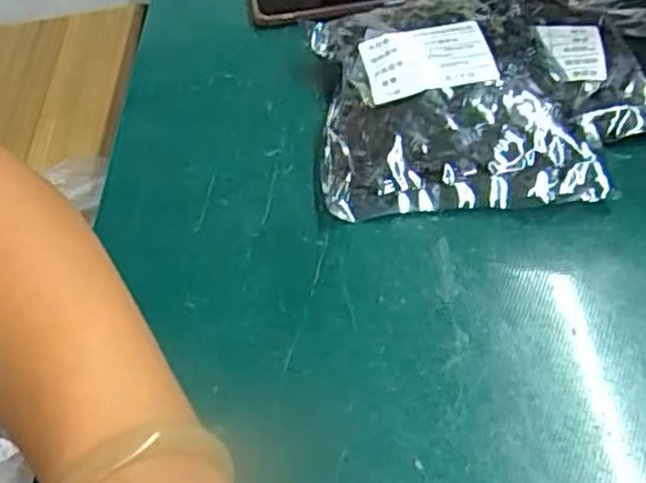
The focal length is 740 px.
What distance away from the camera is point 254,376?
323mm

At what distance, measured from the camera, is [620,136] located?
0.399 metres

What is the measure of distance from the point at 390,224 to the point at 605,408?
0.132 meters

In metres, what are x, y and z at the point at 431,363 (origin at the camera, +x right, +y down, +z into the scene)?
(0.047, 0.053, 0.322)

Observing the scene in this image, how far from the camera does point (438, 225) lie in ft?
1.222

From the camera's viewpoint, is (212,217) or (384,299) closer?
(384,299)

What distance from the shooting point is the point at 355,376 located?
12.59 inches

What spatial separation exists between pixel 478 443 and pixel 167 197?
206 millimetres

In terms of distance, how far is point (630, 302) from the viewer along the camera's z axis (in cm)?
33.2

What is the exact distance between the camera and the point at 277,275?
1.178 ft

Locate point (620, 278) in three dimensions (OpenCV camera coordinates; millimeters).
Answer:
(136, 17, 341)

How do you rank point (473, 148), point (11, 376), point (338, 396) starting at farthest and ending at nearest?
point (473, 148) → point (338, 396) → point (11, 376)

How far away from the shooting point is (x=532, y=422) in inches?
11.84

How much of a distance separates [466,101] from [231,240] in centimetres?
14.4

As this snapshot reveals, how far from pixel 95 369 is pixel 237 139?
20.5 cm

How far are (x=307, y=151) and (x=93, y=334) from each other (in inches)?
7.22

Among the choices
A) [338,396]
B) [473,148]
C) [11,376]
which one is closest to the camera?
[11,376]

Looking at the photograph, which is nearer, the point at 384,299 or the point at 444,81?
the point at 384,299

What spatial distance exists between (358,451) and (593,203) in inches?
6.77

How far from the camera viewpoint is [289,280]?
35.7cm

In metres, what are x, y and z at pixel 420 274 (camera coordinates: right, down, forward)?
(0.046, 0.016, 0.352)

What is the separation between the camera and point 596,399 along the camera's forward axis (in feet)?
1.002

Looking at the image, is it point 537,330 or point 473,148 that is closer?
point 537,330
